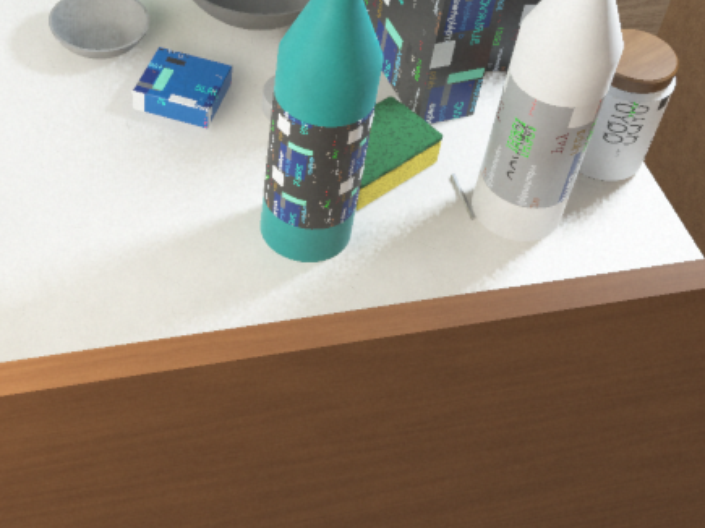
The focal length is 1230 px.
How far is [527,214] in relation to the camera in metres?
1.014

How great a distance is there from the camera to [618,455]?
81.3 centimetres

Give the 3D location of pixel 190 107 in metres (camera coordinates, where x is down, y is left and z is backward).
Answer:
(-0.137, 0.142, -1.066)

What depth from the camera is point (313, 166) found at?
0.910m

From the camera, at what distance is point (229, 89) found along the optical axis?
1118mm

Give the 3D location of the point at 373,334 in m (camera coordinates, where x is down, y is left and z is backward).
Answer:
(0.036, -0.011, -0.635)

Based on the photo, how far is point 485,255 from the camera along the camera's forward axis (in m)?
1.023

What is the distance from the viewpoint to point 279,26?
1152 millimetres

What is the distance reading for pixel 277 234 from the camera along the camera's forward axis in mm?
979

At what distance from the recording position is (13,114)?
1063mm

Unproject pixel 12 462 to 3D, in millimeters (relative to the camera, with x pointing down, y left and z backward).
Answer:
(103, 176, -626)

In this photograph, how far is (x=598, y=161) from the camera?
107.5cm
